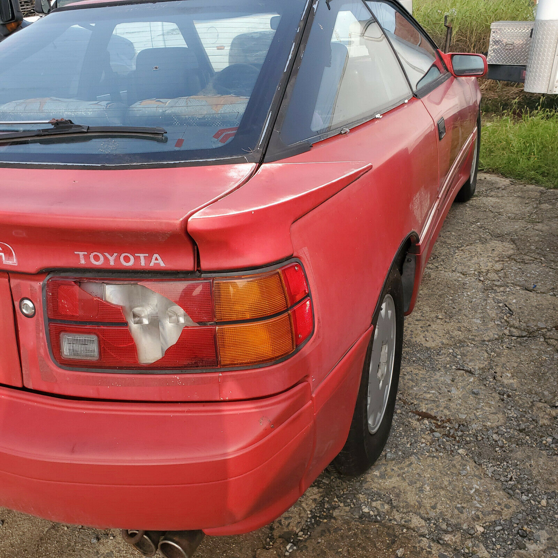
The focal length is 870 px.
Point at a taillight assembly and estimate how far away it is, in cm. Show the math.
Location: (177, 321)
Opposite edges: (48, 325), (311, 314)
Span in the image = sqrt((311 - 48)**2 + (325 - 314)**2) = 263 px
True span ~ 51.6 cm
Depth = focal length * true span / span in the image = 870 * 51.6 / 263 = 170.7 cm
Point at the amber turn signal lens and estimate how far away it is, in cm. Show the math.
Location: (255, 341)
Opposite edges: (219, 348), (292, 334)
Span in the image = sqrt((292 - 219)**2 + (348 - 334)**2) = 74 px
True span ~ 14.8 cm
Depth = focal length * true span / span in the image = 870 * 14.8 / 74 = 174.0 cm
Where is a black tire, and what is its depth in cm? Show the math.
Location: (358, 432)
Opposite edges: (355, 474), (398, 273)
Span in the image = sqrt((398 - 355)**2 + (474 - 273)**2) = 206 px
True span ~ 53.9 cm
Depth = focal length * true span / span in the image = 870 * 53.9 / 206 = 227.6 cm
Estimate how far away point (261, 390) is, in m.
1.718
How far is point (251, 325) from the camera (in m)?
1.707
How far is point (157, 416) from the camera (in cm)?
170.1
